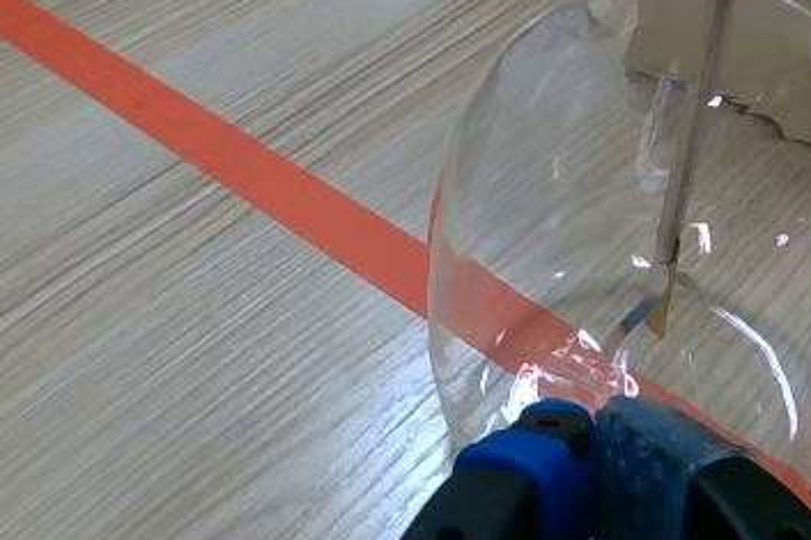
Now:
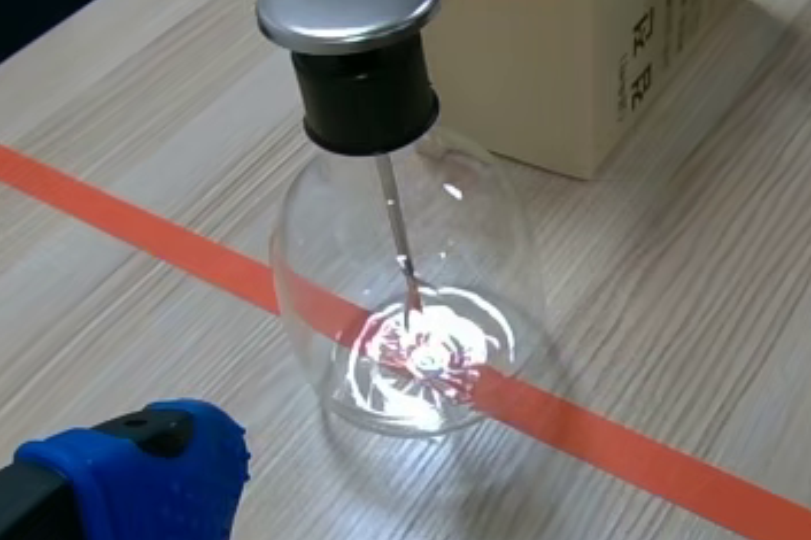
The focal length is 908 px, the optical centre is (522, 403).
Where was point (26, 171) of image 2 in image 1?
[39, 27]
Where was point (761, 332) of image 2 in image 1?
out of view
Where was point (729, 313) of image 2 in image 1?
out of view
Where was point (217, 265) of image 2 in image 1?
[300, 201]
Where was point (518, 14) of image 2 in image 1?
out of view
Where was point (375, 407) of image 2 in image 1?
hidden
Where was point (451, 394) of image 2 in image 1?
hidden
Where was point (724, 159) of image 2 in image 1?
out of view
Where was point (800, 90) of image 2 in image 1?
out of view
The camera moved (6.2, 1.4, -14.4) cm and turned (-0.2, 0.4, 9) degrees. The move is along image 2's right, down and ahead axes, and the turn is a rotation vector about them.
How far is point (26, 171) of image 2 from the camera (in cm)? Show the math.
In image 1: (39, 27)
Lens distortion: small
Without the rotation = (39, 27) rotated by (0.2, -0.4, -9) degrees = (-23, 103)
Parallax in y = 103 - 171 = -68 px
Pixels from centre = 103 - 403 = -300 px
Depth = (focal length * move down - pixels from centre * move ahead) / parallax = (908 * 1.4 - (-300) * (-14.4)) / (-68) = (1271.2 - 4320) / (-68) = -3048.8 / (-68) = 44.8 cm
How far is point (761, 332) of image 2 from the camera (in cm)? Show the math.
In image 1: out of view, so can't triangulate
Depth by eye ≈ 35.2 cm
